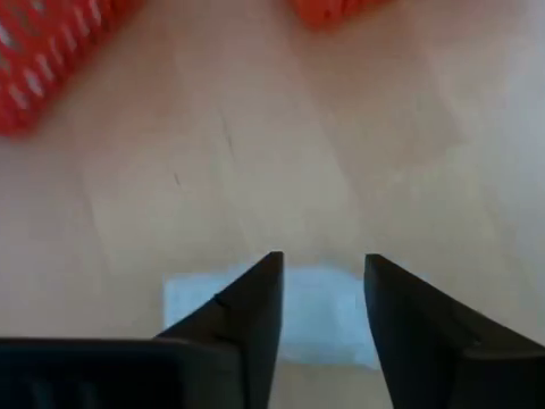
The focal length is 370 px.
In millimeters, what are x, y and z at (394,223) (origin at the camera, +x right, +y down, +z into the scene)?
(45, 7, 134)

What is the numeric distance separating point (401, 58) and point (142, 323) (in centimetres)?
14.0

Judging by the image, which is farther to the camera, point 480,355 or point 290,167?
point 290,167

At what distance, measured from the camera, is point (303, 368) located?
0.416 feet

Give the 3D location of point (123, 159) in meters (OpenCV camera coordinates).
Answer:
(-0.058, -0.017, 0.145)

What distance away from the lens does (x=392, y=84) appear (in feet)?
0.465

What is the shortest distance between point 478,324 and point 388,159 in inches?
3.28

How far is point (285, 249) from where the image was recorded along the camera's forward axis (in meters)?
0.134

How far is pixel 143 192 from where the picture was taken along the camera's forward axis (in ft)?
0.465

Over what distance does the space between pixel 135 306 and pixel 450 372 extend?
11.0cm

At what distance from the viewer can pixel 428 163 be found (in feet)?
0.449

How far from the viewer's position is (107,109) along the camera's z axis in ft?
0.487

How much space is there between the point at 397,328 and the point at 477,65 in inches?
4.52

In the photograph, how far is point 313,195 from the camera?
0.137 metres

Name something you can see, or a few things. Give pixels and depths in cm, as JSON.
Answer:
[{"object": "packet", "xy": [319, 318], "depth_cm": 12.9}]

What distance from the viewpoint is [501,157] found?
13.5 cm

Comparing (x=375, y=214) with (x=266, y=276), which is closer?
(x=266, y=276)

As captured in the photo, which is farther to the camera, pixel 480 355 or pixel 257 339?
pixel 257 339
